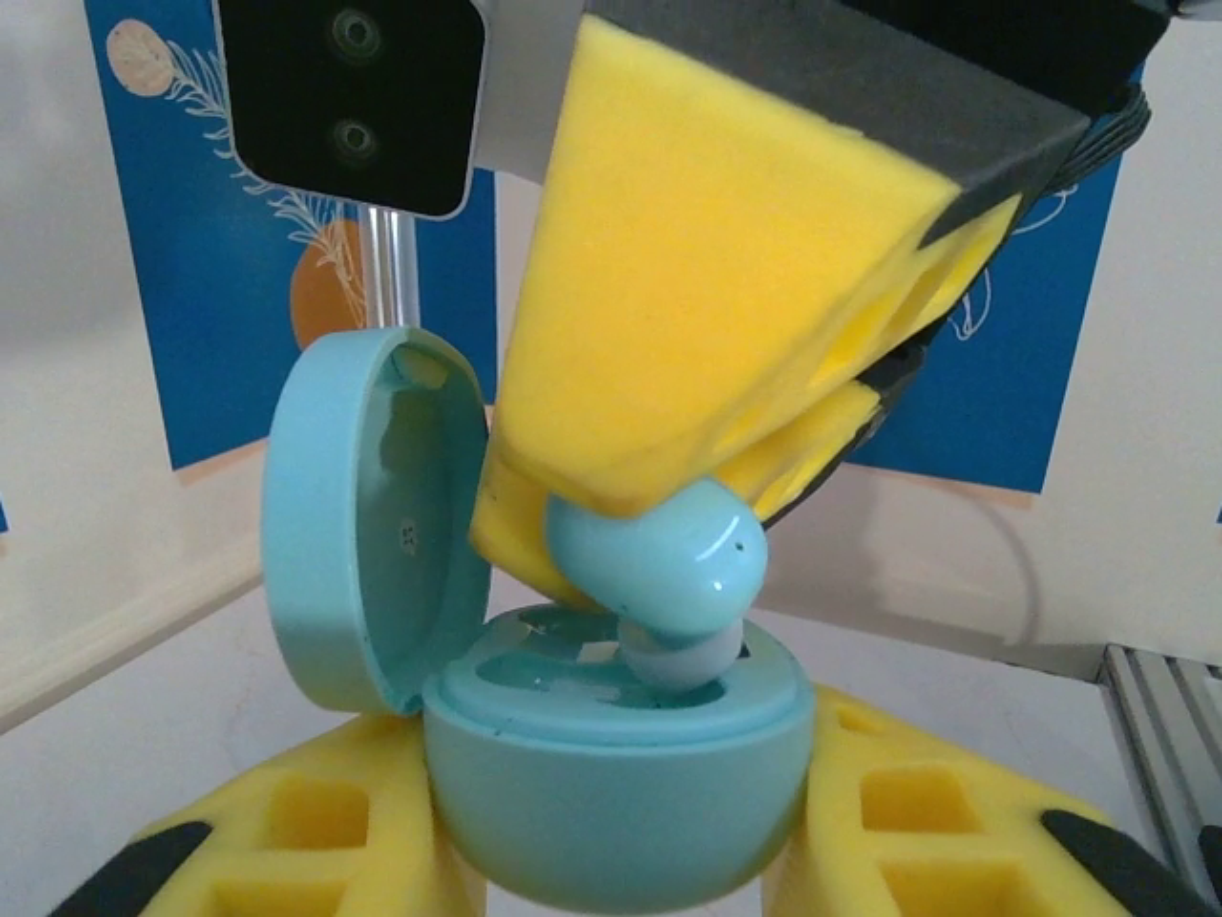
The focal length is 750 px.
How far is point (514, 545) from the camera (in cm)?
7.0
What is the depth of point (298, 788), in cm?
6.9
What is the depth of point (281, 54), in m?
0.119
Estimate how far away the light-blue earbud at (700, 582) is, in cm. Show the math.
Real size ≈ 1.5 cm
Endpoints: (590, 597), (763, 575)
Size in pixels = √((763 - 590)² + (597 - 575)²) = 174 px
Distance from the camera = focal length × real size / size in pixels = 750 × 1.5 / 174 = 6.5 cm
